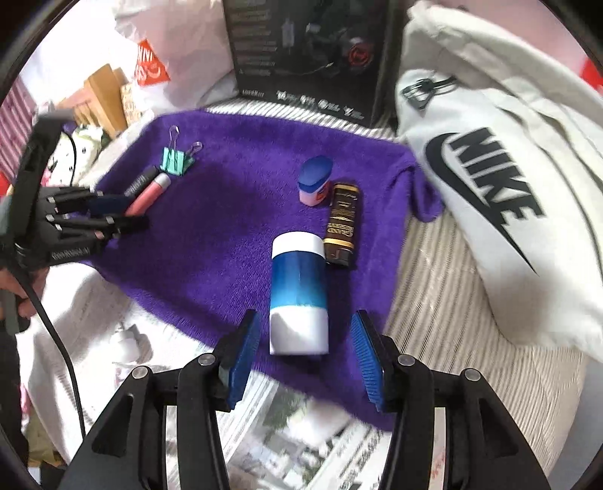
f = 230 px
Measure the width of the blue-and-white bottle from the image. I need it in mm. Roughly is fine. Digits only.
=> 34
I'm about to grab the dark gold-lettered lighter. How wide is it (mm)? Roughly is fine. Digits only.
=> 22
Next: overall length of the blue-and-white bottle. I need it in mm. Roughly is fine. Digits only.
=> 75
please estimate depth for the little blue-lidded pink jar
I need it in mm. Roughly is fine. Digits only.
=> 169
distance from camera to the purple towel (mm)? Roughly is fine. Digits only.
=> 189
